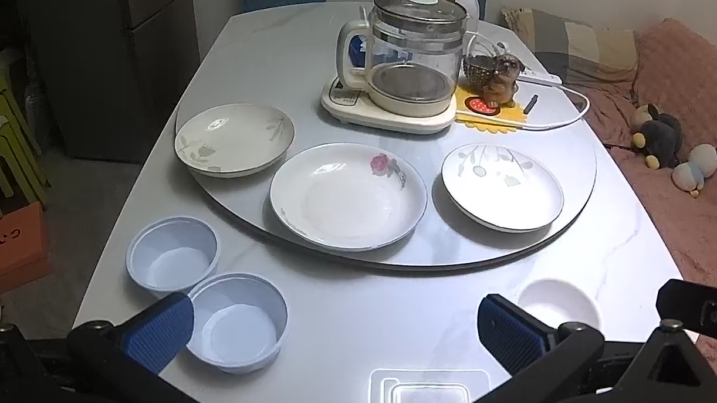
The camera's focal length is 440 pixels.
Could the gripper sweep through the whole left half of the photo and hit the orange box seen at (9,246)?

yes

Which side should I shove the orange box seen at (9,246) from, right or left, so it slides out of the frame across the closer side edge?

right

